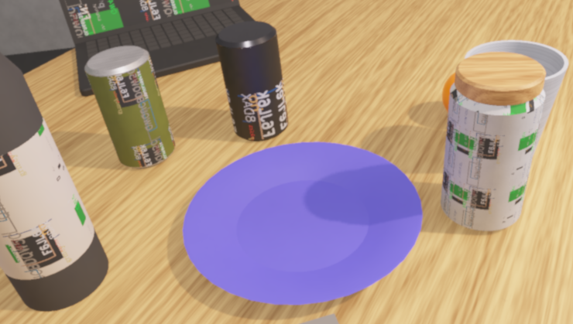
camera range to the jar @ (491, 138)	37.7 cm
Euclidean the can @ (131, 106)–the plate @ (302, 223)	21.6 cm
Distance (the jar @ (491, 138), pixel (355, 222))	14.0 cm
